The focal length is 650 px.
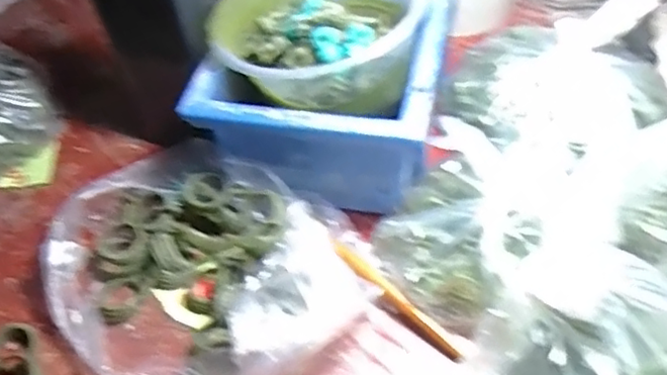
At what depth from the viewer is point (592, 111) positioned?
0.341 meters

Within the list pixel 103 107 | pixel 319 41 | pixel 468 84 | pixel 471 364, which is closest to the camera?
pixel 471 364

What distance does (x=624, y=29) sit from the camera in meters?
0.348

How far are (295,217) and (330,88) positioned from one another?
6.9 centimetres

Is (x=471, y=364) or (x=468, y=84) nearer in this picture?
(x=471, y=364)

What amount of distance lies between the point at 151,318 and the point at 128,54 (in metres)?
0.161

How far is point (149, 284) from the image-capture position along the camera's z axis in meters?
0.341

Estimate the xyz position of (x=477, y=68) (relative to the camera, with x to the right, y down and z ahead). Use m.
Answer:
(0.085, -0.071, 0.379)

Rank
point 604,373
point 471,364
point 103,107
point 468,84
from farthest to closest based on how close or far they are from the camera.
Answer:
1. point 103,107
2. point 468,84
3. point 471,364
4. point 604,373

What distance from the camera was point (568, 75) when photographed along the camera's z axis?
1.158 ft

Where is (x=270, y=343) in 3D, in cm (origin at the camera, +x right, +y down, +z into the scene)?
(-2.7, 6.7, 28.3)

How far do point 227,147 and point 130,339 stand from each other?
109 millimetres

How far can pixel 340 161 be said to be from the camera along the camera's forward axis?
34.0cm

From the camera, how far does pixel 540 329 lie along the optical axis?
0.261 metres

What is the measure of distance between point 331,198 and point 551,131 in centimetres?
12.5

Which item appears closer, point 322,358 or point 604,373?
point 604,373

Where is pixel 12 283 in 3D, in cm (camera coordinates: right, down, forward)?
(-17.4, 5.2, 36.0)

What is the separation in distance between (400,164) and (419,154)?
1.2 centimetres

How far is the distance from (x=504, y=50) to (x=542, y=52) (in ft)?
0.069

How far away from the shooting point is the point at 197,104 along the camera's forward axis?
32.2 cm

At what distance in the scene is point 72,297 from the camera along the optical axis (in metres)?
0.335

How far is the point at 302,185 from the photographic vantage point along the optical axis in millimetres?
362
